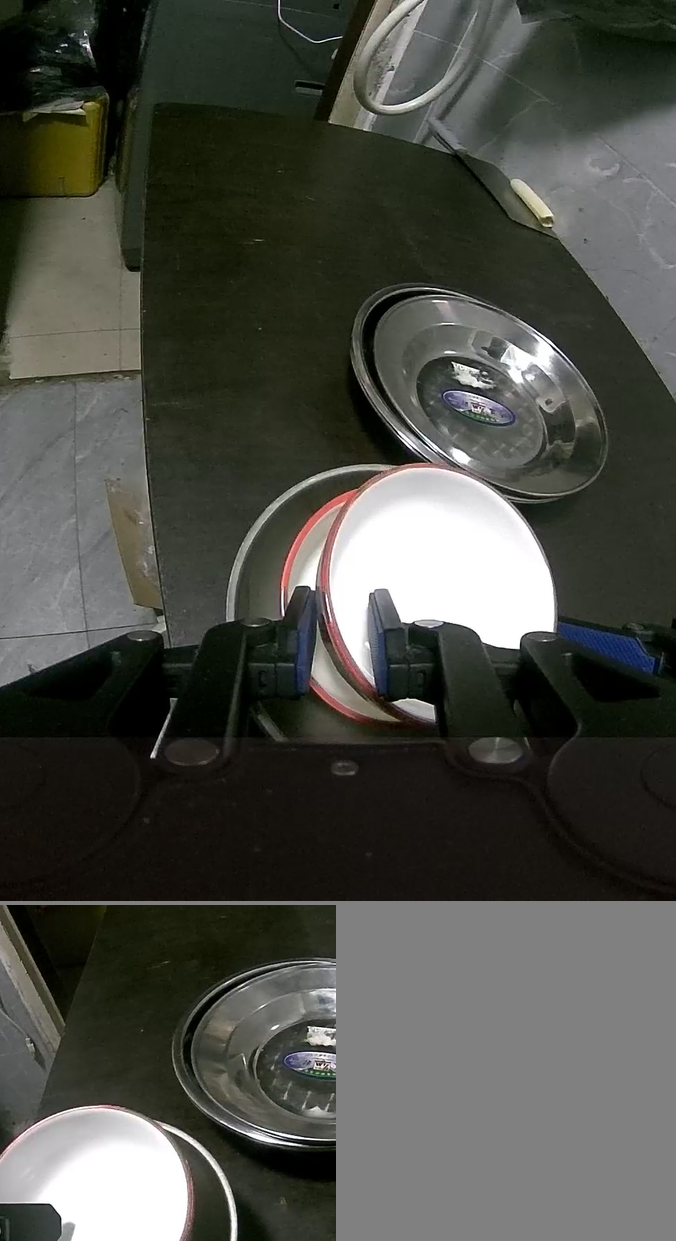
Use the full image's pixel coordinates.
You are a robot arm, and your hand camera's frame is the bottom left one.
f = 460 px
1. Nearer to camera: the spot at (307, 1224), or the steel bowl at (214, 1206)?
The steel bowl at (214, 1206) is the nearer one.
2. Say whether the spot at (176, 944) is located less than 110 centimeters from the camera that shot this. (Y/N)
Y.
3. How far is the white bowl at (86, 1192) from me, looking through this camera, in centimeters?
It's about 17.5 centimeters away.
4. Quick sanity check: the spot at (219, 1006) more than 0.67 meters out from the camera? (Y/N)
N.
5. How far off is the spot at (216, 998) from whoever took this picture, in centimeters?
Close to 31.6 centimeters.
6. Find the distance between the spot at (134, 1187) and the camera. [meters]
I'd estimate 0.169 meters.
